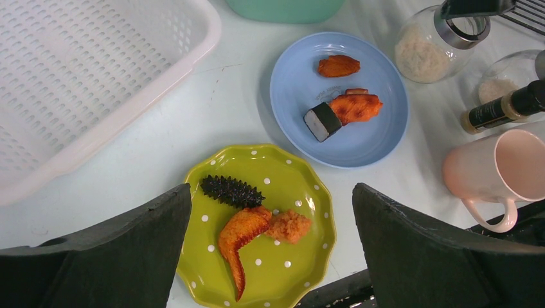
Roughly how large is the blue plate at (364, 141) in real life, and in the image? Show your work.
Real size ≈ 19.9 cm
Edges: (295, 41), (383, 157)
Apparent size = √((383 - 295)² + (157 - 41)²) = 146 px
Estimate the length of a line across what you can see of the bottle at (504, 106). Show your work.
Real size ≈ 3.4 cm
Edges: (501, 98), (511, 121)
Apparent size = √((511 - 501)² + (121 - 98)²) = 25 px
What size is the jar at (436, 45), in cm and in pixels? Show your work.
Real size ≈ 9.7 cm
Edges: (399, 36), (471, 54)
Apparent size = √((471 - 399)² + (54 - 36)²) = 74 px
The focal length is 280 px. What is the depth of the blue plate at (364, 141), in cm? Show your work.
Distance from the camera = focal length × real size / apparent size = 280 × 19.9 / 146 = 38.2 cm
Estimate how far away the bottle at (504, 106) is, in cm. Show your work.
Distance from the camera = focal length × real size / apparent size = 280 × 3.4 / 25 = 38.1 cm
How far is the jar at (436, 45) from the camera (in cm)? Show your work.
Distance from the camera = focal length × real size / apparent size = 280 × 9.7 / 74 = 36.7 cm
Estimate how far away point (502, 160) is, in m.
0.373
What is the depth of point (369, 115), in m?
0.365
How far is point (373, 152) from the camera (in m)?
0.379
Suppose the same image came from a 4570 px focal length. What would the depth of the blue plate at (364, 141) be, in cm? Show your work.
Distance from the camera = focal length × real size / apparent size = 4570 × 19.9 / 146 = 622.9 cm
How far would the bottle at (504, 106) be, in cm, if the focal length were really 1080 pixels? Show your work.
Distance from the camera = focal length × real size / apparent size = 1080 × 3.4 / 25 = 146.9 cm
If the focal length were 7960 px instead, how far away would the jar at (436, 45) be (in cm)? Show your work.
Distance from the camera = focal length × real size / apparent size = 7960 × 9.7 / 74 = 1043.4 cm
